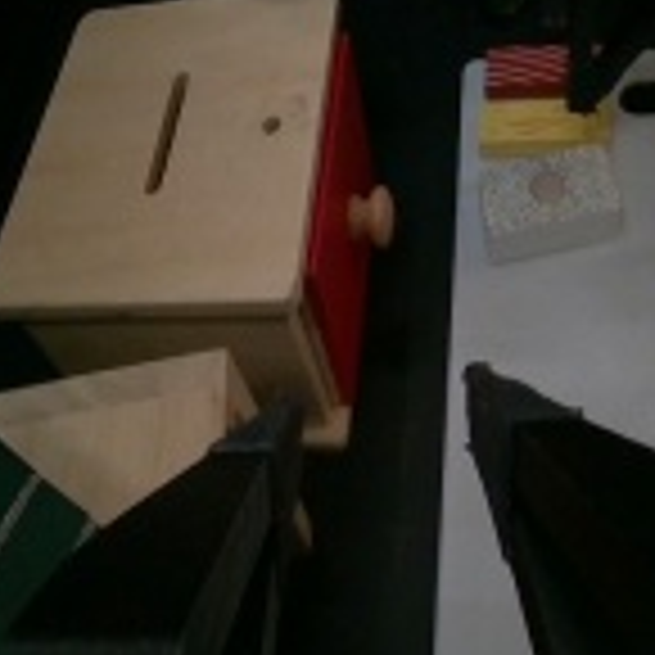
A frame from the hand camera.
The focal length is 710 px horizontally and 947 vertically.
As for pixel [372, 15] and pixel [322, 295], the farther away is pixel [372, 15].
From the lens, the wooden box at [178, 160] is about 0.318 meters away.
In the real scene, pixel [322, 295] and the wooden box at [178, 160] are separated by 0.080 meters, point to point.
